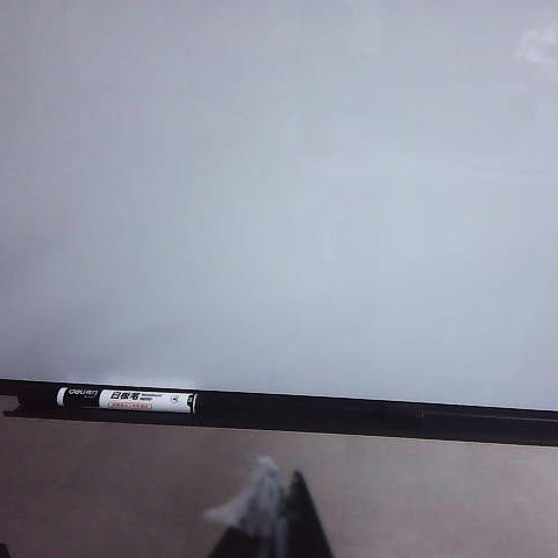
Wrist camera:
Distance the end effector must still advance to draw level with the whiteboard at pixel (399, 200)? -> Approx. 29.7cm.
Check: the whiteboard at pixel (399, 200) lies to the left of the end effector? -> No.
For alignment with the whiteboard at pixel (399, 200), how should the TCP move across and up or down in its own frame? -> Right: 5.4cm, down: 5.5cm.
